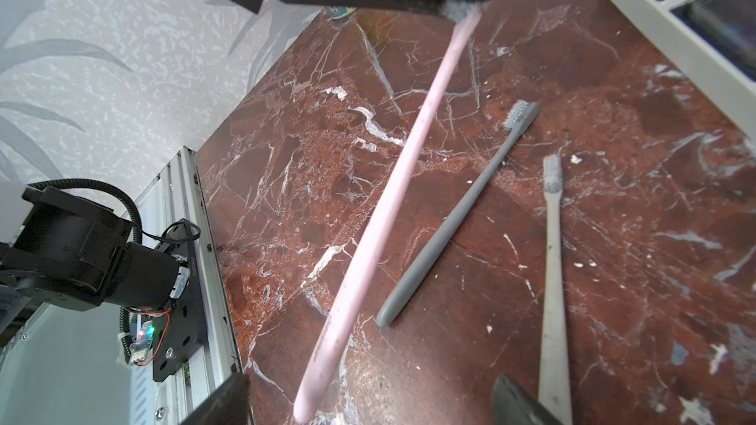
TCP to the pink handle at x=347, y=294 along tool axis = 2 centimeters
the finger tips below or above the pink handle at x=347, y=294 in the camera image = below
